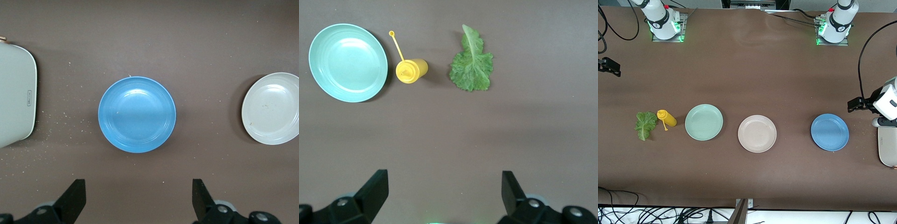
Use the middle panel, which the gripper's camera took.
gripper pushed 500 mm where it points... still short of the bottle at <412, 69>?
nope

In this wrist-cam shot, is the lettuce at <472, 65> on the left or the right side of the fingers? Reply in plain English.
Easy: right.

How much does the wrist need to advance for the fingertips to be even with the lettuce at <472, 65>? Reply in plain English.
355 mm in the pointing direction.

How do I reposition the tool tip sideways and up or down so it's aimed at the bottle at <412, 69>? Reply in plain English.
Needs 79 mm left and 102 mm up to point at the bottle at <412, 69>.

